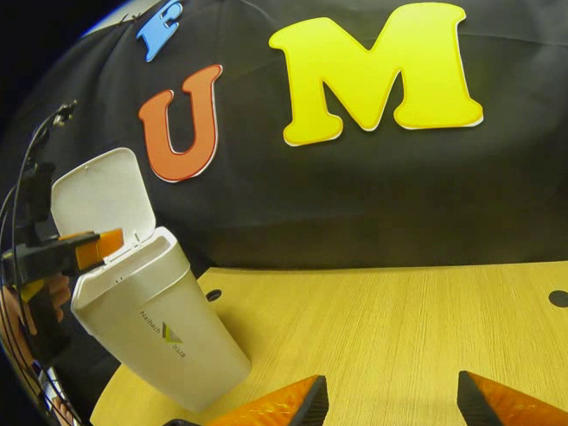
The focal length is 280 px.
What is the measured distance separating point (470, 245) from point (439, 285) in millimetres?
119

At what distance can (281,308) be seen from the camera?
58.6 centimetres

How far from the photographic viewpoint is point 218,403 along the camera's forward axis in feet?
1.25

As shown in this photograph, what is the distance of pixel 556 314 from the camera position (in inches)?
10.62

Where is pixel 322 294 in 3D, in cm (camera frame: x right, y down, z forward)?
(7.9, 20.3, 58.7)

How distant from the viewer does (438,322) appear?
15.20 inches

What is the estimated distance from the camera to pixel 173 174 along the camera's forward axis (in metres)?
0.74

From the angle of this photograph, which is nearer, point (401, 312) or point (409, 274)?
point (401, 312)

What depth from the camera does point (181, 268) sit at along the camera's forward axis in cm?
36.2

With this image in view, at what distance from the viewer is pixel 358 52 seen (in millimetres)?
415

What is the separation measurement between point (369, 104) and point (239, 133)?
0.949ft

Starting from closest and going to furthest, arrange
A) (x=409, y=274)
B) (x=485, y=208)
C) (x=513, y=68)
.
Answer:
(x=513, y=68)
(x=485, y=208)
(x=409, y=274)

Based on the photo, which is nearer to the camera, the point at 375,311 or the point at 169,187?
the point at 375,311

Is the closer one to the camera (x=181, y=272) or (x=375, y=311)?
(x=181, y=272)

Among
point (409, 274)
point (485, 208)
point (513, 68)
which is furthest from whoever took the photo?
point (409, 274)

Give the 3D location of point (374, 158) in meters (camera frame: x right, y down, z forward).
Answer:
(0.156, -0.115, 0.475)

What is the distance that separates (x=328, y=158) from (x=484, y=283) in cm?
42.8

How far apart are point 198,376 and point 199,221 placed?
0.47 meters

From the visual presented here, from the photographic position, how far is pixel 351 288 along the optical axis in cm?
57.2

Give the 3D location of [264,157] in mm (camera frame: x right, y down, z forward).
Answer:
(-49, -133, 586)

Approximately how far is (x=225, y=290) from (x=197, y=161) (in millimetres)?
391

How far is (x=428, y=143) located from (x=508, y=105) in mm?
165

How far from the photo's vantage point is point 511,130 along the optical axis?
0.33 metres
